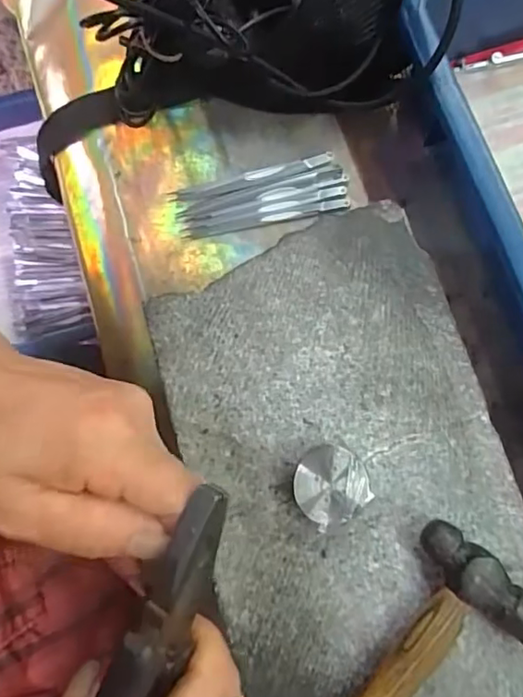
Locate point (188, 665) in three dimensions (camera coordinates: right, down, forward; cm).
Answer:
(-2.7, 11.8, 22.5)

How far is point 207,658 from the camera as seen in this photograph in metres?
0.227

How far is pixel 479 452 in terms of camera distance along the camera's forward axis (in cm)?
26.8

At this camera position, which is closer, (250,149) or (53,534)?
(53,534)

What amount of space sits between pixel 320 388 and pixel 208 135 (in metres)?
0.191

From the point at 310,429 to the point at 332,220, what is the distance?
0.361 ft

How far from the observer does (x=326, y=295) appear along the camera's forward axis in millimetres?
283

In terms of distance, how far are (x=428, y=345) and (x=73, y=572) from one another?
0.196m

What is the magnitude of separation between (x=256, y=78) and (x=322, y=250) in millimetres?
131

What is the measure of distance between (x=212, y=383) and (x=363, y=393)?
0.248 feet

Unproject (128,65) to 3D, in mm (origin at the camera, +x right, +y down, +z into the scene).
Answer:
(-83, -178, 335)

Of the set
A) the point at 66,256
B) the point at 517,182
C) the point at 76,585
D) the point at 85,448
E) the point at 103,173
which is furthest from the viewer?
the point at 66,256

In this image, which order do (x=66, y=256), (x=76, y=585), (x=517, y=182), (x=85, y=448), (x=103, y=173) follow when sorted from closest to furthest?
1. (x=85, y=448)
2. (x=76, y=585)
3. (x=517, y=182)
4. (x=103, y=173)
5. (x=66, y=256)

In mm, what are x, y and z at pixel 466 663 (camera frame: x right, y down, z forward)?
(93, 140, 257)

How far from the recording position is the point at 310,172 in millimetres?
344

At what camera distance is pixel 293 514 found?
0.272 metres

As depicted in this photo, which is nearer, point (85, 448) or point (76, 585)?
point (85, 448)

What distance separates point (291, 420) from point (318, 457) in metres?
0.028

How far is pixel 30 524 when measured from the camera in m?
0.206

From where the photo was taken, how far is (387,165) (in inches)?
13.90

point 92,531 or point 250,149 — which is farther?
point 250,149

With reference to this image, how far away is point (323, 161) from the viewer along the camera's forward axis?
34.4 centimetres

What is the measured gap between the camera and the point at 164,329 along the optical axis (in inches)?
11.34
